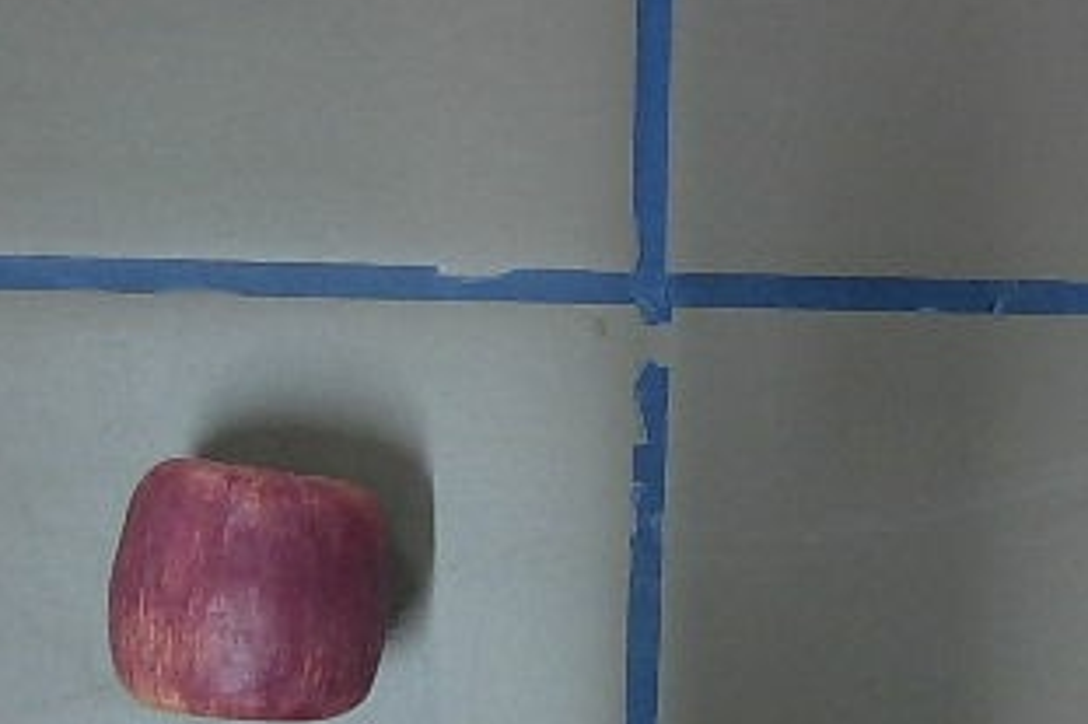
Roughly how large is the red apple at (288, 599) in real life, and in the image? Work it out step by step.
Actual span ≈ 7.3 cm
Edges: (115, 575), (385, 613)
Apparent span = √((385 - 115)² + (613 - 575)²) = 273 px
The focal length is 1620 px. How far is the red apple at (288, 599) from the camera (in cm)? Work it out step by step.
Distance from the camera = focal length · actual span / apparent span = 1620 · 7.3 / 273 = 43.3 cm
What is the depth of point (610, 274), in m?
0.475
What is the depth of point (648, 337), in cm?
47.8
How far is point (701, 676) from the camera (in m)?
0.493
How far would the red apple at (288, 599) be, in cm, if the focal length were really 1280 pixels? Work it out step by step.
Distance from the camera = focal length · actual span / apparent span = 1280 · 7.3 / 273 = 34.2 cm
